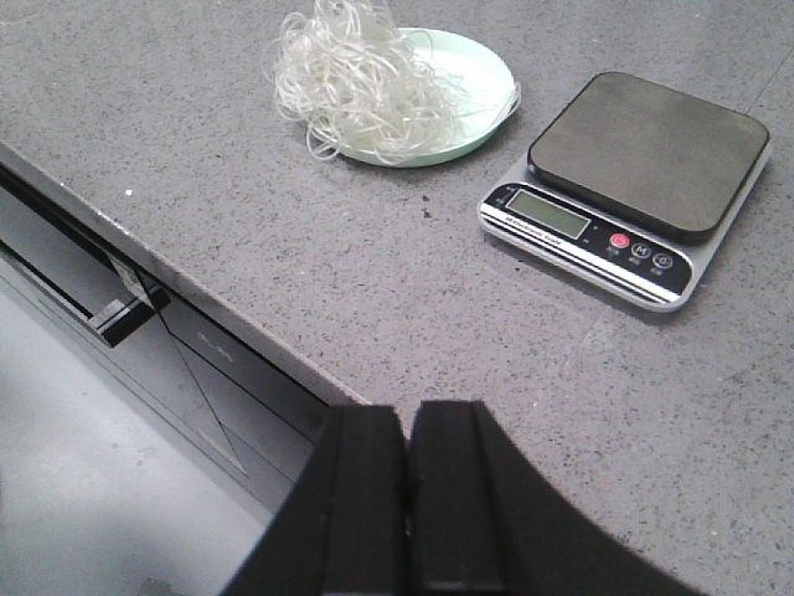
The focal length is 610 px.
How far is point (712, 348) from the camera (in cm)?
37.5
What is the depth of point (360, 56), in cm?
45.3
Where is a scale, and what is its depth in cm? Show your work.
Position in the image: (627, 195)
Edge pixels: (540, 135), (727, 228)
Size in pixels = sqrt((727 - 540)**2 + (228 - 135)**2) = 209 px
True size ~ 14.0 cm
Depth = focal length * true size / size in pixels = 610 * 14.0 / 209 = 40.9 cm
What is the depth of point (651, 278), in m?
0.383
